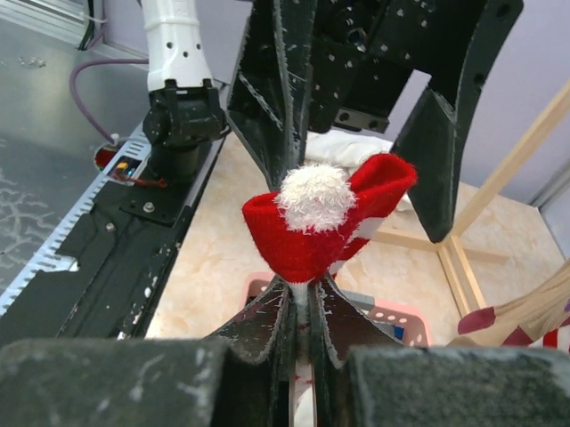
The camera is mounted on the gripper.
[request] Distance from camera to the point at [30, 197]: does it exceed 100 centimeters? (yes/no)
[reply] no
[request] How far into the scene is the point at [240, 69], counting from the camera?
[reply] 18.7 centimeters
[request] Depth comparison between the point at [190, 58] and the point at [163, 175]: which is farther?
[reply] the point at [163, 175]
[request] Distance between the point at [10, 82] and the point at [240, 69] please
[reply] 59.3 centimeters
